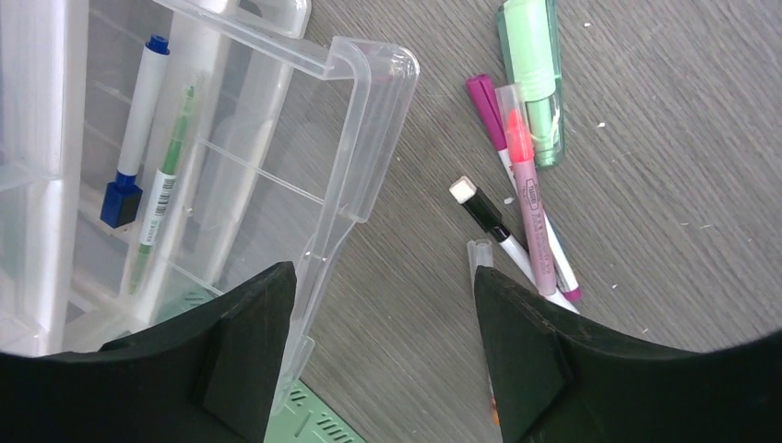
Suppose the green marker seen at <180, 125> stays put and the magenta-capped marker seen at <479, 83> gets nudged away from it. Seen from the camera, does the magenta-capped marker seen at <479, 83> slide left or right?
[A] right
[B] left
A
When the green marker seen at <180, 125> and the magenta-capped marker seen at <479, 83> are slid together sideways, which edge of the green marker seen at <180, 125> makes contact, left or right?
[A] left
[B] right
B
